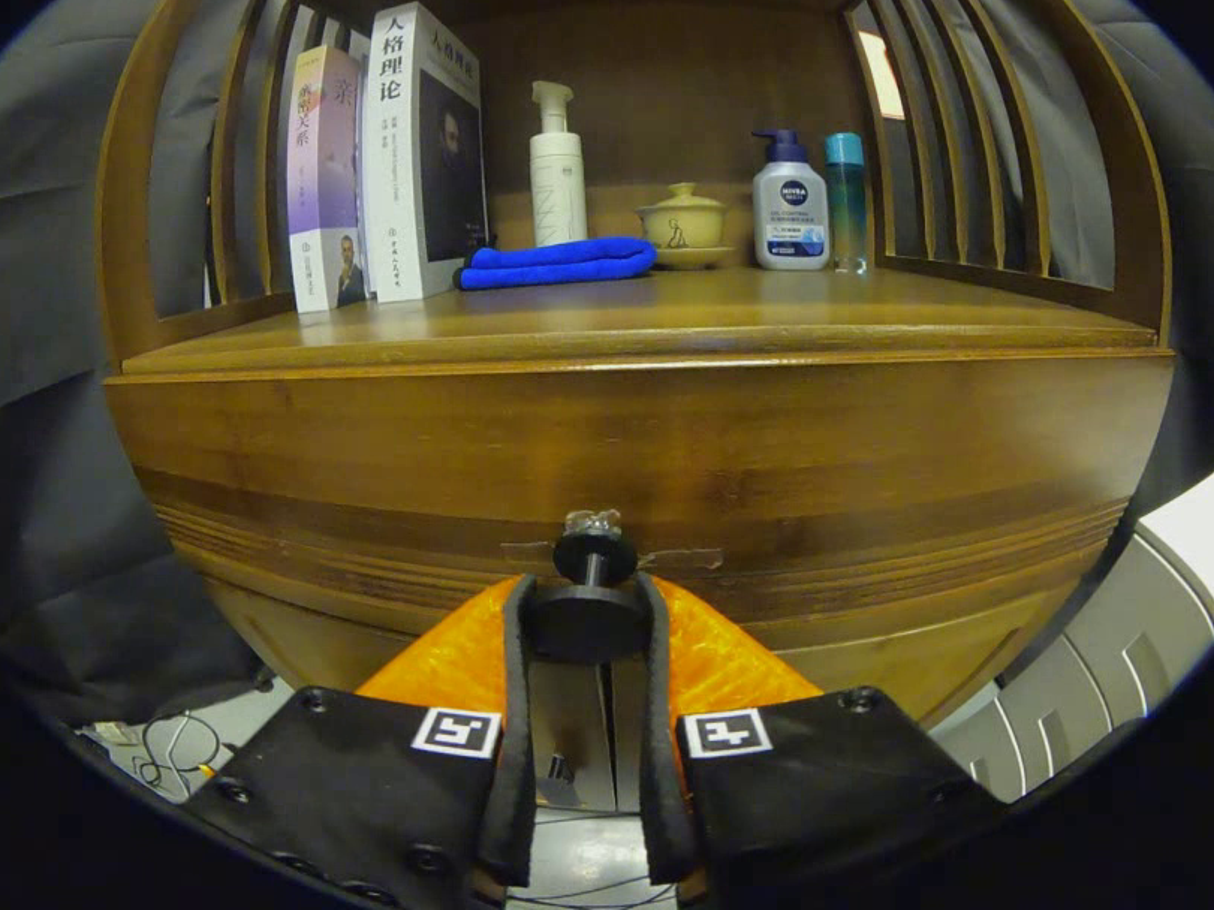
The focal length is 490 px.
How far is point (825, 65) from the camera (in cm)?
37.1
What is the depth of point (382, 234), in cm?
28.6
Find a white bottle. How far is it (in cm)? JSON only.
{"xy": [788, 186], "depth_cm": 34.3}
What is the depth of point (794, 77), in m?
0.38
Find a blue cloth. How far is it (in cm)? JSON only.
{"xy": [615, 256], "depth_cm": 32.9}
